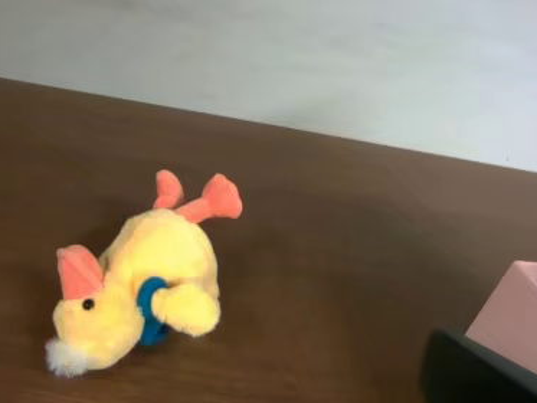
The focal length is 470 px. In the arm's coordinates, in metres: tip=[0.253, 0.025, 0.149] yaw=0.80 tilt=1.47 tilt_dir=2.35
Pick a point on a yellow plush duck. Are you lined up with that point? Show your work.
Yellow plush duck: at (140, 291)
Where the gripper would land if lowered straight down: below the picture
Offset right in the picture ~ -0.019 m
Offset up in the picture ~ 0.135 m
Picture right, in the arm's axes = (cos(yaw), sin(yaw)) = (cos(0.80), sin(0.80)) = (0.697, 0.717)
Picture up, in the arm's axes = (-sin(yaw), cos(yaw)) = (-0.717, 0.697)
Move = offset right * picture right + offset up * picture up = -0.019 * (0.697, 0.717) + 0.135 * (-0.717, 0.697) = (-0.110, 0.080) m
New position = tip + move = (0.253, 0.025) + (-0.110, 0.080) = (0.143, 0.105) m
Distance to move = sqrt((-0.110)**2 + 0.080**2) = 0.136 m
Lined up (within 0.02 m)? 0.136 >= 0.02, so no
